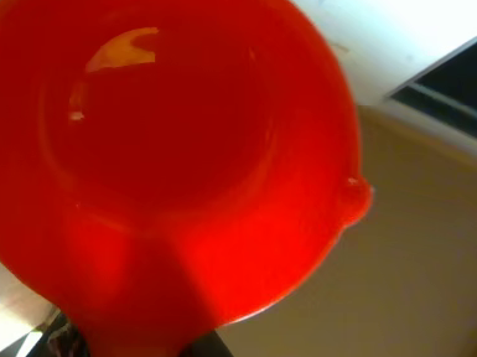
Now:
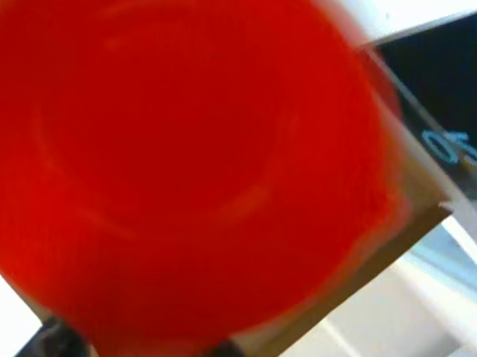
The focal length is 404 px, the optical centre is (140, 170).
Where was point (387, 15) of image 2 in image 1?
[409, 57]
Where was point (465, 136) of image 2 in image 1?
out of view
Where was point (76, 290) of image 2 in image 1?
on the gripper
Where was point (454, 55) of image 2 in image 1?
out of view
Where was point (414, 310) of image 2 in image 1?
out of view
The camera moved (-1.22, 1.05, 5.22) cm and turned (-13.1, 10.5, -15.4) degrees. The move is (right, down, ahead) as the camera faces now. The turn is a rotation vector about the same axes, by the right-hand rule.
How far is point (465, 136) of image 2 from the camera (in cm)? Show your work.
Match in image 1: out of view, so can't triangulate
Depth by eye ≈ 74.8 cm
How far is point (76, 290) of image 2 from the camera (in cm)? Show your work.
Match in image 1: it moves with the camera, so can't triangulate
Depth by eye ≈ 8.0 cm
